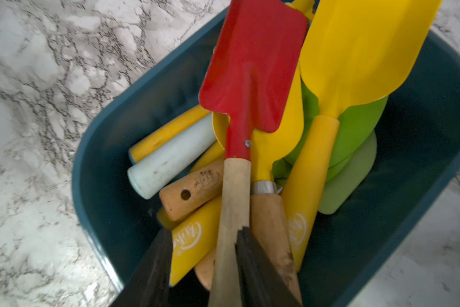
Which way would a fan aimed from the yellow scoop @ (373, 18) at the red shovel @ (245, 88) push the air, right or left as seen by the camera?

left

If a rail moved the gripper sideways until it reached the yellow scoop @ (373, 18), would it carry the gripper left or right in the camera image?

right

